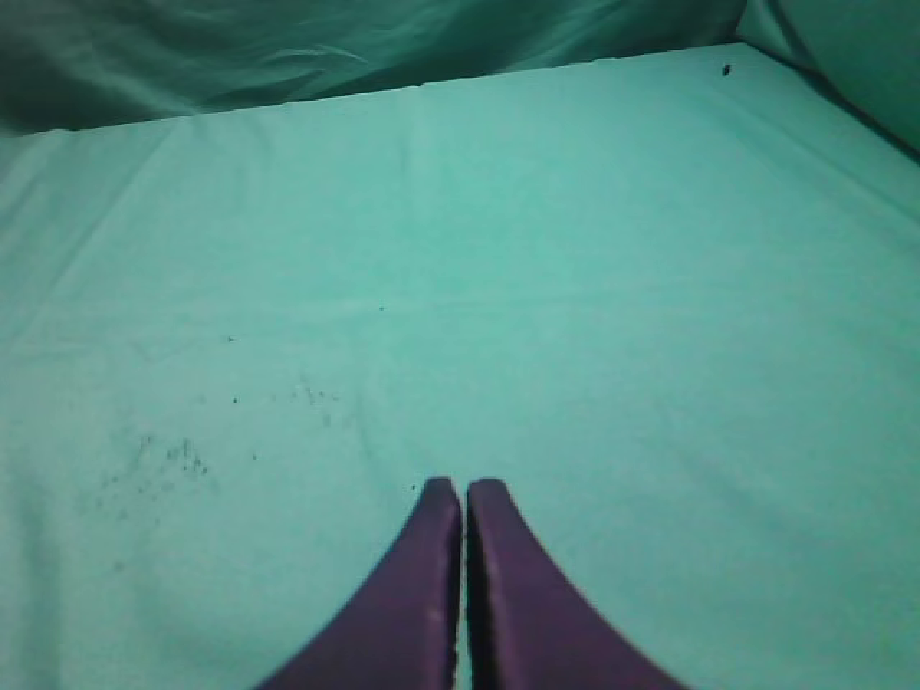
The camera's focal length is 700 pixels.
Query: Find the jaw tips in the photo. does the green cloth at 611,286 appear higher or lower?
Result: Higher.
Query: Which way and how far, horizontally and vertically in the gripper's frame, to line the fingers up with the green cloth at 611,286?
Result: Right 3.5 inches, down 2.7 inches.
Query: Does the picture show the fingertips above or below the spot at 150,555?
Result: Above.
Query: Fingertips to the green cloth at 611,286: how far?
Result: About 11.0 inches.
